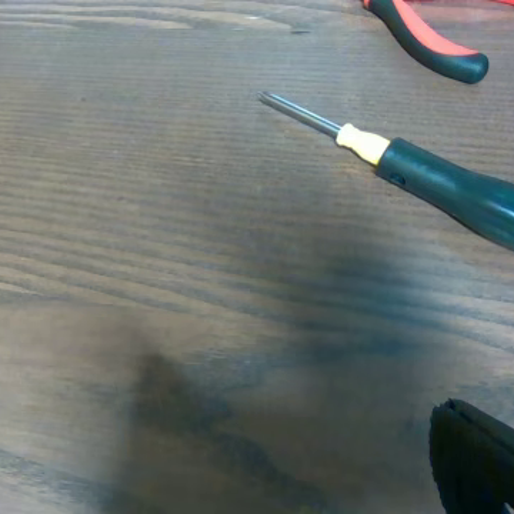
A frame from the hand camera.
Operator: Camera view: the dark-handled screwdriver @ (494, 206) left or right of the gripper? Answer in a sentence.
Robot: To bring the tool in line with the dark-handled screwdriver @ (494, 206), nudge it right.
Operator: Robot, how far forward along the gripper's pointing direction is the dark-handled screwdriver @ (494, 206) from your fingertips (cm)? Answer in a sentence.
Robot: Moving straight along its axis, the tool tip reaches the level of the dark-handled screwdriver @ (494, 206) after 10.0 cm.
